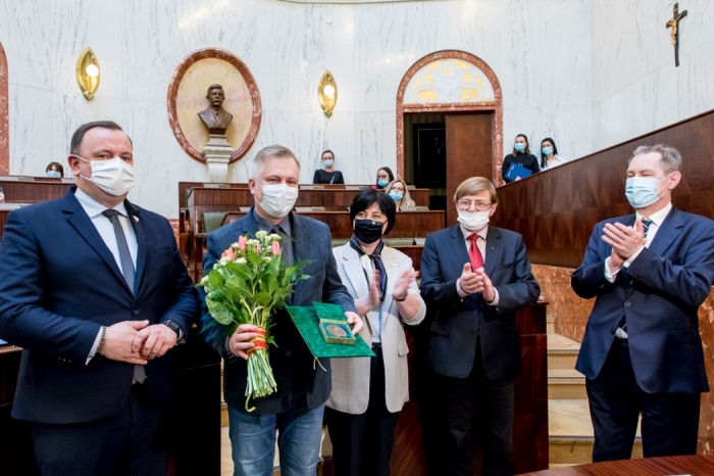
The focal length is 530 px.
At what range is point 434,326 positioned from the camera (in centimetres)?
200

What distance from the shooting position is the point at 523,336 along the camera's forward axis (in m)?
2.31

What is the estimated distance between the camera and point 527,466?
90.5 inches

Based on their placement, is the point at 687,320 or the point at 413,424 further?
the point at 413,424

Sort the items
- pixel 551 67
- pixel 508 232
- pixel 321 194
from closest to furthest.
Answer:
1. pixel 508 232
2. pixel 321 194
3. pixel 551 67

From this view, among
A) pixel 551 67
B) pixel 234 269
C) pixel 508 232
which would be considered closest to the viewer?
pixel 234 269

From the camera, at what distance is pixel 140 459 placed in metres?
1.40

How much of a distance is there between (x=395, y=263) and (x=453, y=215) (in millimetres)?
6113

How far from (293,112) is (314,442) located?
681 centimetres

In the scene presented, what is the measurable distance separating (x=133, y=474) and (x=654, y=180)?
1.83 metres

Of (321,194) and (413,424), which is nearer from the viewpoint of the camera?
(413,424)

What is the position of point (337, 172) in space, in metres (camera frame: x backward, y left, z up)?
(-7.58, 0.28, 0.94)

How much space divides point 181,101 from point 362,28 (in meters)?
2.85

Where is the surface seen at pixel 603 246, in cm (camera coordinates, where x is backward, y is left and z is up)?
(-194, -90, -3)

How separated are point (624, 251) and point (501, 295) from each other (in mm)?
427

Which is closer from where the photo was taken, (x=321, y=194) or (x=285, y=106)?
(x=321, y=194)

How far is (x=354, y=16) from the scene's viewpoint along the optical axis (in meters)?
7.89

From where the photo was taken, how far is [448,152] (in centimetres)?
797

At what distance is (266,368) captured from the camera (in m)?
1.34

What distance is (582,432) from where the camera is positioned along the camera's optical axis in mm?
2758

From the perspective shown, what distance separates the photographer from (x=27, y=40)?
6.34m

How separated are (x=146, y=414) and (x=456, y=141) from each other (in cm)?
704

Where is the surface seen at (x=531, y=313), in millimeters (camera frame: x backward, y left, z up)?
(-2316, -763, -327)
